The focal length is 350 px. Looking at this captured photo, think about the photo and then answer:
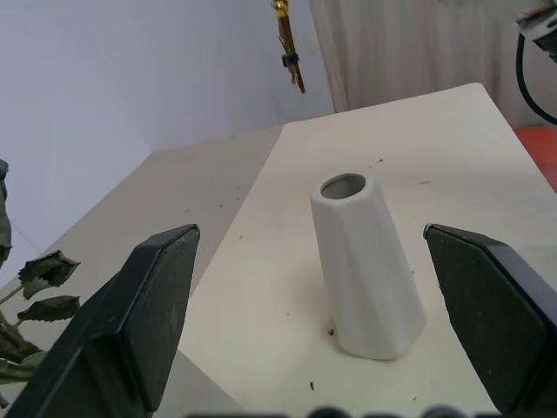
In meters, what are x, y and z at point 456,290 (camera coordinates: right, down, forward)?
(0.046, 0.020, 0.088)

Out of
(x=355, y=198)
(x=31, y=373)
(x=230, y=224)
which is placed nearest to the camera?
(x=31, y=373)

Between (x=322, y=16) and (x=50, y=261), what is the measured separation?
1.45 metres

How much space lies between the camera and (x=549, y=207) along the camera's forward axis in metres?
0.33

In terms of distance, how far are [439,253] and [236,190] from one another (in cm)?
51.1

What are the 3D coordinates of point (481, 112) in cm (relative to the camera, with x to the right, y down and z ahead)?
(32.0, -15.7, 53.4)

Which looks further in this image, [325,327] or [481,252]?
[325,327]

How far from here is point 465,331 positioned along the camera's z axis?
85mm

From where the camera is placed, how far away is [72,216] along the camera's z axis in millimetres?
678

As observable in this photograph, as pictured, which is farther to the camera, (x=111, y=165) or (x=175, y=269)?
(x=111, y=165)

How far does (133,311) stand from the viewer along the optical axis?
0.06 meters

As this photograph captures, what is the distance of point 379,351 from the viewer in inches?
10.05

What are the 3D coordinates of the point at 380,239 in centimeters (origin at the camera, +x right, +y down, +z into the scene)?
(6.4, 1.7, 21.7)

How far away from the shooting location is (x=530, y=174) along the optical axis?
0.38 metres

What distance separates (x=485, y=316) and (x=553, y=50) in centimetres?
28.2

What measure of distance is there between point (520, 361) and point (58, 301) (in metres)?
0.17

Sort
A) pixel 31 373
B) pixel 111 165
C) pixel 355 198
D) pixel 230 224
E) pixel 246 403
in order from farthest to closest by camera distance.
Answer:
pixel 111 165, pixel 230 224, pixel 246 403, pixel 355 198, pixel 31 373

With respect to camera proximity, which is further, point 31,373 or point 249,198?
point 249,198

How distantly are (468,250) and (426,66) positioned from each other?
1.44 m

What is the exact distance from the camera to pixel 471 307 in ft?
0.27

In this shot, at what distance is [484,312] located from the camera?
0.250 ft

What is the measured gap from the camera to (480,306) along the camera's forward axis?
0.254 feet

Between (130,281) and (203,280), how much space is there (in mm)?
362
